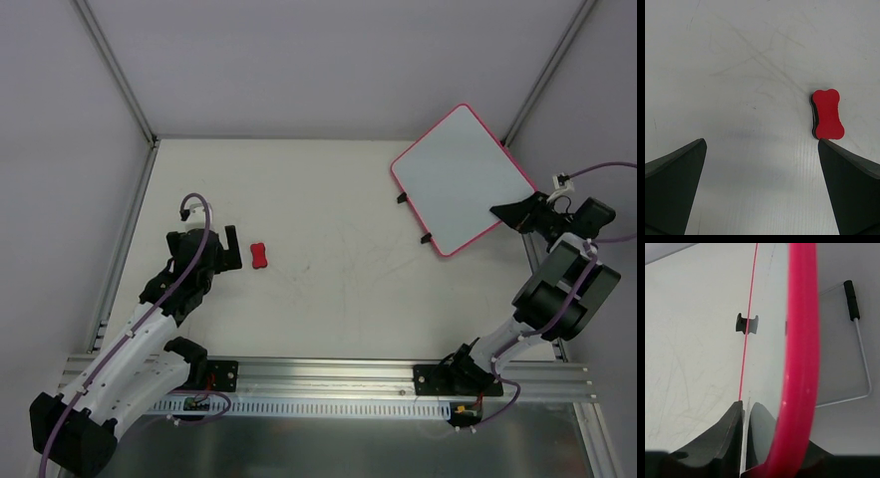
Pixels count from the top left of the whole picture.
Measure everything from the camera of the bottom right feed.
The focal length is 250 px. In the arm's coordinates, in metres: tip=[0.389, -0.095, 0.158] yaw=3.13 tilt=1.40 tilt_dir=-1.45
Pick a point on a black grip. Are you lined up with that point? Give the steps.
Black grip: at (851, 298)
Where the gripper would land if lowered straight down: (842, 449)
Offset right in the image ≈ 0.043 m
Offset up in the image ≈ 0.168 m
Image right, in the arm's axes = (cos(yaw), sin(yaw)) = (cos(3.13), sin(3.13)) = (-1.000, 0.012)
Image up, in the arm's axes = (-sin(yaw), cos(yaw)) = (-0.012, -1.000)
Move = offset right × image right + offset up × image up = 0.043 × (-1.000, 0.012) + 0.168 × (-0.012, -1.000) = (-0.045, -0.167) m
Target = tip + move = (0.389, -0.095) + (-0.045, -0.167) = (0.344, -0.262) m
Distance to move = √((-0.045)² + (-0.167)²) = 0.173 m
Lined up (within 0.02 m)? 0.173 ≥ 0.02, so no
